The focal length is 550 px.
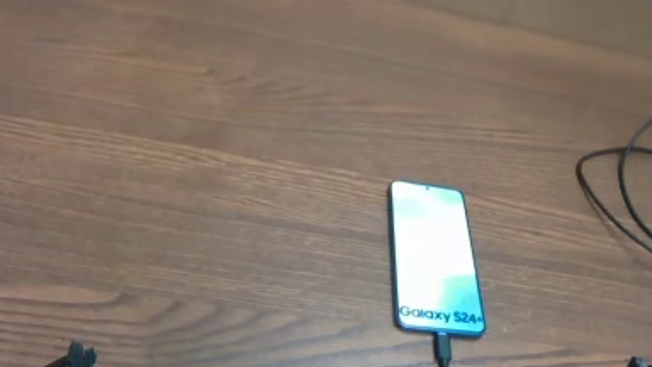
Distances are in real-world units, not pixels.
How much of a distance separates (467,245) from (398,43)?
333 millimetres

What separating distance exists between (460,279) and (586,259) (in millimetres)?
151

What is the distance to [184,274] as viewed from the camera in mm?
428

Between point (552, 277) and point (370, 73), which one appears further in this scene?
point (370, 73)

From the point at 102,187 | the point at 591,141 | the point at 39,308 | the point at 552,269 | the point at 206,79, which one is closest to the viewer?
the point at 39,308

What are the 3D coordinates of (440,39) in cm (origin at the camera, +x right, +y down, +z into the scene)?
(15.7, -19.6, 74.7)

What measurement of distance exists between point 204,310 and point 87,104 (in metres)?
0.245

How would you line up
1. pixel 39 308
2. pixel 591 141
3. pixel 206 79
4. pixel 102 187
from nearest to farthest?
pixel 39 308 → pixel 102 187 → pixel 206 79 → pixel 591 141

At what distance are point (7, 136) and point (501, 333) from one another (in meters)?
0.448

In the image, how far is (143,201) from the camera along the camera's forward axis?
1.534 feet

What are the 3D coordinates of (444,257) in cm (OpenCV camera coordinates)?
(10.4, 6.5, 47.7)

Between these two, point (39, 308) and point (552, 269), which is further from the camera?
point (552, 269)

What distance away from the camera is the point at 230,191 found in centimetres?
49.4

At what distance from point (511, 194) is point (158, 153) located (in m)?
0.350

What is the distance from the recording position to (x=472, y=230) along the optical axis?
51.8 cm

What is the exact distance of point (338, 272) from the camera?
456 mm

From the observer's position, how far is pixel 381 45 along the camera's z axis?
709 mm

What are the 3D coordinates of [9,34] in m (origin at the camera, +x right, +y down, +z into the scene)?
(-0.317, -0.149, 0.578)

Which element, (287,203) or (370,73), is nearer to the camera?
(287,203)

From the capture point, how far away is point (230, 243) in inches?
17.94

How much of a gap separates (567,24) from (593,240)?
42.4 centimetres

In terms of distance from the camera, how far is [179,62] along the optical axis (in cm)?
60.1

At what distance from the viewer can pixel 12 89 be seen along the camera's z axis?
1.728 feet
